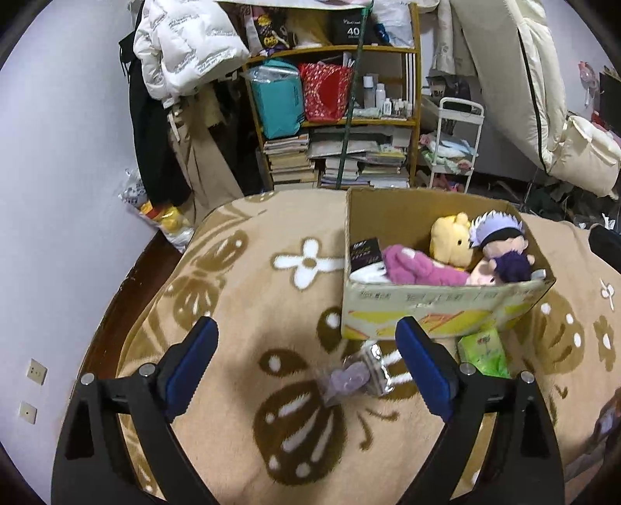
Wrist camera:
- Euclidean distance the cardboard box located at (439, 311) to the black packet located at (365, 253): 122 millimetres
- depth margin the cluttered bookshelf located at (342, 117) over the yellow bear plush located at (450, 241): 601 millimetres
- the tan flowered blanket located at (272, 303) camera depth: 301 millimetres
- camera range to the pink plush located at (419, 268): 246 millimetres
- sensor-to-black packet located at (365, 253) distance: 290 millimetres
